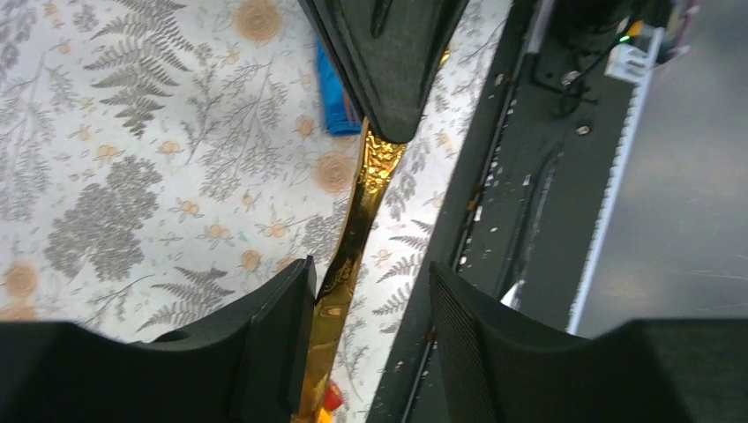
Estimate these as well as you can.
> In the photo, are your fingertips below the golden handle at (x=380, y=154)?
yes
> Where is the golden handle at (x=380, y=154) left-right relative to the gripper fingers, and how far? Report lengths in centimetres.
0.4 centimeters right
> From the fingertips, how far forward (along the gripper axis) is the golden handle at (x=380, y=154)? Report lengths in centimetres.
2.0 centimeters
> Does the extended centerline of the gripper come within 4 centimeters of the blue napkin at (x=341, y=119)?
no
